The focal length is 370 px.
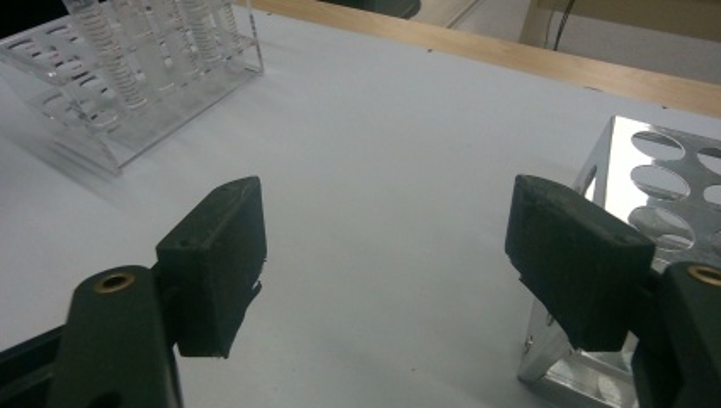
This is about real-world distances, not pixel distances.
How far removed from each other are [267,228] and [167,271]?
148 mm

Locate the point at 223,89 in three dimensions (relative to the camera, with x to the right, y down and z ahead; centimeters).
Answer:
(-11.7, -10.0, 31.6)

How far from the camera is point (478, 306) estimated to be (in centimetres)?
18.3

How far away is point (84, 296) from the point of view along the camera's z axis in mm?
65

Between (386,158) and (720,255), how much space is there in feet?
0.58

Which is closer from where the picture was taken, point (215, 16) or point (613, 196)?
point (613, 196)

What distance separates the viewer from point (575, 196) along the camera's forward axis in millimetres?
89

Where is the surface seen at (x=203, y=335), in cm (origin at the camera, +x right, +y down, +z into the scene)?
(-3.1, 2.6, 7.4)

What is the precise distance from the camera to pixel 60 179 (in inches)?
9.80

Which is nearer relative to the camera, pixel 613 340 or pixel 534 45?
pixel 613 340

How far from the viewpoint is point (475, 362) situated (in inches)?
6.50

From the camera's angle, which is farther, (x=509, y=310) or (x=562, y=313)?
(x=509, y=310)

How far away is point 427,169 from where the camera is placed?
24.8 centimetres

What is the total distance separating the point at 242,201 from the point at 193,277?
24mm

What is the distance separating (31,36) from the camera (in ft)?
0.79

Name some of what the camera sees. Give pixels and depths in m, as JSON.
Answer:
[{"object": "metal rack", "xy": [681, 170], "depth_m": 0.138}]

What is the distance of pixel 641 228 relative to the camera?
0.12m
